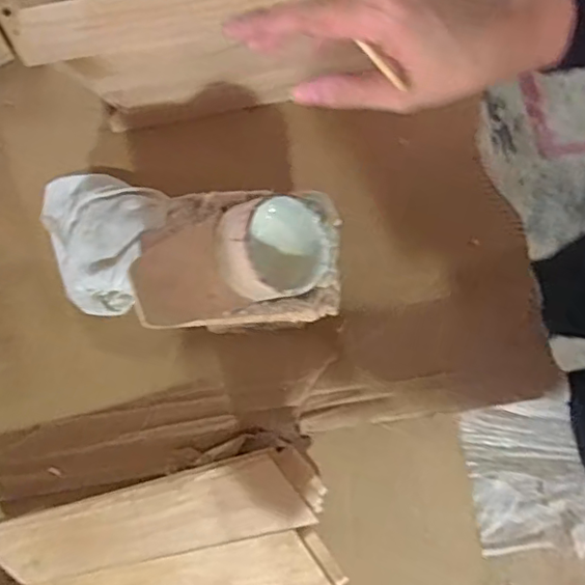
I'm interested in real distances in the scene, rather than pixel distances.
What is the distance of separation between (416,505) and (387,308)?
0.20 m

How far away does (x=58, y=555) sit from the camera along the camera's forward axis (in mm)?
539

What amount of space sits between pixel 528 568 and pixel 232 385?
1.101ft

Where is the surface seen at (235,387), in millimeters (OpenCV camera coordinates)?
(-60, 97, 648)

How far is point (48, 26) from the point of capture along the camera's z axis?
55.0 centimetres

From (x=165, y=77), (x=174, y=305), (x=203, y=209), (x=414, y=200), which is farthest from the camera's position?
(x=414, y=200)

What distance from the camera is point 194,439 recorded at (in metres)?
0.64

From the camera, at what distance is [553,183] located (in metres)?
1.45

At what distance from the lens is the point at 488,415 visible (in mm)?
671

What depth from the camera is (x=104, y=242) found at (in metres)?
0.64

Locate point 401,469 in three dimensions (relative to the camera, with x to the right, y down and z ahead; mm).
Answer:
(108, 177, 657)

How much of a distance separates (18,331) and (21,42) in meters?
0.30

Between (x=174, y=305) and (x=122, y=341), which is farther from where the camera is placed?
(x=122, y=341)

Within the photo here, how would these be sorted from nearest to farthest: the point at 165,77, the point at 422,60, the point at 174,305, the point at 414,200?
1. the point at 422,60
2. the point at 174,305
3. the point at 165,77
4. the point at 414,200

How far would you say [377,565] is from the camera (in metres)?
0.64

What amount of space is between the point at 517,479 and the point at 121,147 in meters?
0.56

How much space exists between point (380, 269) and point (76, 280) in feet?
1.06

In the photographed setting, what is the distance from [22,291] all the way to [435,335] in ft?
1.45

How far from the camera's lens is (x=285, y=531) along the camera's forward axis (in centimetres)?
56.2

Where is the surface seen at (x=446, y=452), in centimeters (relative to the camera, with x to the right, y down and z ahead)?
(15.4, 16.1, 66.2)

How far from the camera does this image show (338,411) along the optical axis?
0.66m

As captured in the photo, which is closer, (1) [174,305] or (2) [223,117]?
(1) [174,305]

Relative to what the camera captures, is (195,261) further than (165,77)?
No
